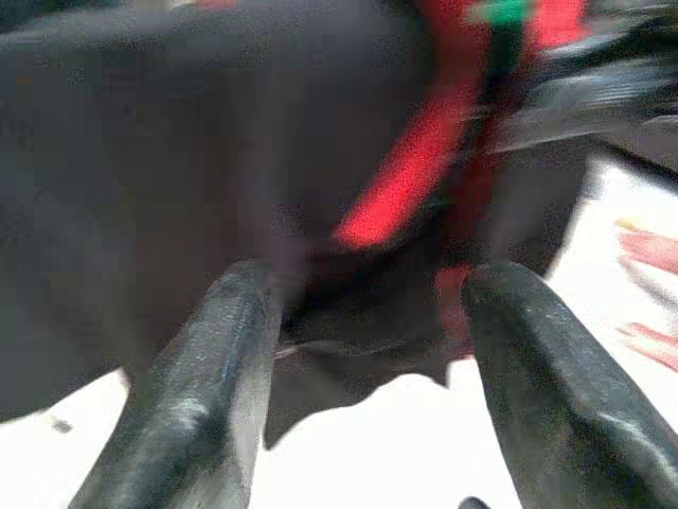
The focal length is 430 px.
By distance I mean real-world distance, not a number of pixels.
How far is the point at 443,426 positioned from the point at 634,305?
648mm

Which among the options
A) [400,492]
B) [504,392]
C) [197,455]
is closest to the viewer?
[197,455]

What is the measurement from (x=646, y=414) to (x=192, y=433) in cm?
5.7

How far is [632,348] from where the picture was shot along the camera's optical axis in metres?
1.025

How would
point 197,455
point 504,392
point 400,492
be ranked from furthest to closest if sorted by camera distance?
point 400,492, point 504,392, point 197,455

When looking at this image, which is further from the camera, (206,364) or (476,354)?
(476,354)

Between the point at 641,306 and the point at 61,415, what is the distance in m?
1.341

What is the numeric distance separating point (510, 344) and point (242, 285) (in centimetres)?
4.8

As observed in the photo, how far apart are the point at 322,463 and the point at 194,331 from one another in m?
0.817

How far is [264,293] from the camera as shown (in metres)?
0.079

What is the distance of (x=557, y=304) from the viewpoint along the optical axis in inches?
2.85

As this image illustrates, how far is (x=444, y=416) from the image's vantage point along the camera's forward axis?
2.834 ft

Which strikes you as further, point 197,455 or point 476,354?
point 476,354

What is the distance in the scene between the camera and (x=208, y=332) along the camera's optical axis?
64 millimetres

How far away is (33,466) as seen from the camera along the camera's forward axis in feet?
2.383

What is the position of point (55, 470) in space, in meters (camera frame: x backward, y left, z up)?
(-0.727, 0.494, -0.372)

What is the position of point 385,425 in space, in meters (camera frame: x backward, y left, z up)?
(-0.839, -0.081, -0.340)

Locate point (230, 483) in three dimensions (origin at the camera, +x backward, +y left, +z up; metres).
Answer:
(-0.060, 0.016, -0.032)

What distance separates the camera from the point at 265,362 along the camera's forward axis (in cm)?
7.4

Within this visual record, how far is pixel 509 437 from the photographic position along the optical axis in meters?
0.074

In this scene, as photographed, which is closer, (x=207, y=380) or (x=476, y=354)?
(x=207, y=380)

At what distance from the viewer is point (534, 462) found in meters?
0.065

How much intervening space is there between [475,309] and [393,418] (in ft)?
2.710
